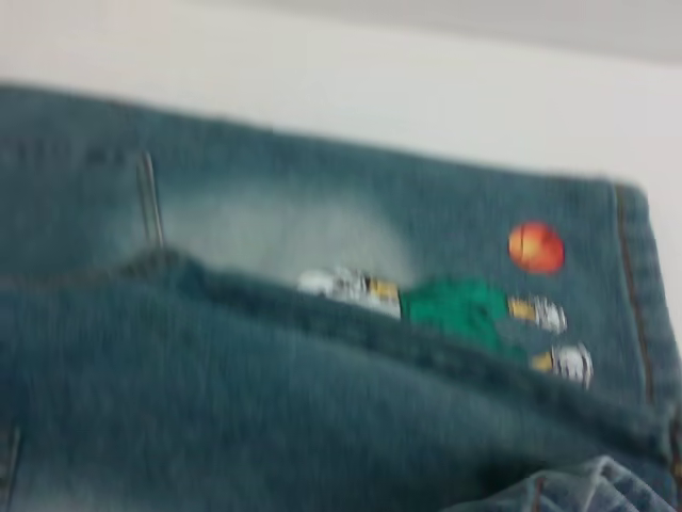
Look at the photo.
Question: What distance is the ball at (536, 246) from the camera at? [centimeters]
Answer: approx. 32.6 cm

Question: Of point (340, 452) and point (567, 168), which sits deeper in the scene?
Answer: point (567, 168)

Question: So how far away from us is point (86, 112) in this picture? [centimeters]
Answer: approx. 37.7 cm

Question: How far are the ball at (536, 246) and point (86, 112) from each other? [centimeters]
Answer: approx. 26.3 cm

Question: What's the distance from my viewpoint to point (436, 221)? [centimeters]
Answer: approx. 33.5 cm

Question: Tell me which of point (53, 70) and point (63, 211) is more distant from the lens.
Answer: point (53, 70)

